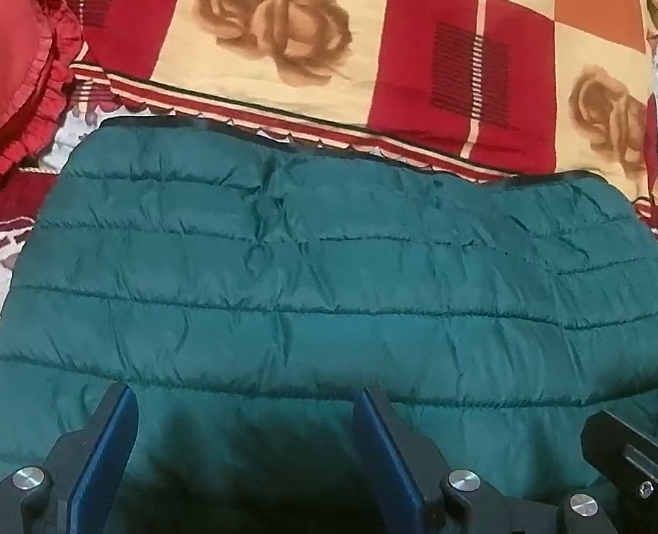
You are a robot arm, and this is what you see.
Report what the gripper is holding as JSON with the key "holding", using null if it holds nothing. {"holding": null}
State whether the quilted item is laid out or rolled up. Laid out
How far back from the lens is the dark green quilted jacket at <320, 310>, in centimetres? about 18.9 cm
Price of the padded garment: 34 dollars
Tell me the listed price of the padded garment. 34 dollars
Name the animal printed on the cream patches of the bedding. No animal; they show brown roses.
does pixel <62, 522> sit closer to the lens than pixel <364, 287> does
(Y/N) Y
